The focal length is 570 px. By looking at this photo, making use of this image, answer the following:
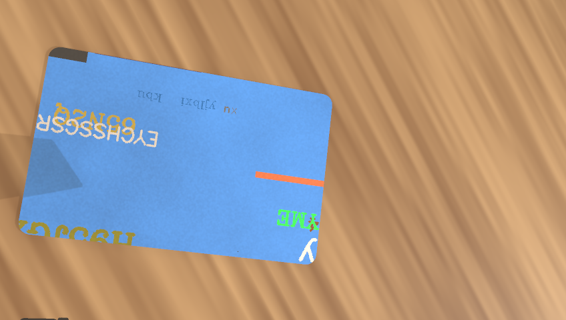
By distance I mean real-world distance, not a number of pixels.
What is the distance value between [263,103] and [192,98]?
0.072 ft

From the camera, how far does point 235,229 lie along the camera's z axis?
170 millimetres

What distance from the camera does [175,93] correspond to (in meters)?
0.17

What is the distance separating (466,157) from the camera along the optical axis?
0.19m

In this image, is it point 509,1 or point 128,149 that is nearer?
point 128,149

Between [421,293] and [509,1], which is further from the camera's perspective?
[509,1]

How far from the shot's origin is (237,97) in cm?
17.4

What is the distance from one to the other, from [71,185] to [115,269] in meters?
0.03

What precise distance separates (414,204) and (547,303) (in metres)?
0.06

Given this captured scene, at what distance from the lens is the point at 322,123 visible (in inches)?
7.09

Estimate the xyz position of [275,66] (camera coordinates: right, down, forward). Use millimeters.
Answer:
(-2, -30, 179)

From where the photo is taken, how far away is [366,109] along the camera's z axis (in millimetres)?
185

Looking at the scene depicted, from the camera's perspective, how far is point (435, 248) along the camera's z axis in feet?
0.61

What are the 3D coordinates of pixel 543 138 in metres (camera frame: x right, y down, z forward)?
(0.092, -0.008, 0.200)

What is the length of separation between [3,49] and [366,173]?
0.11 metres

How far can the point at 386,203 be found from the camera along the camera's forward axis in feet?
0.60
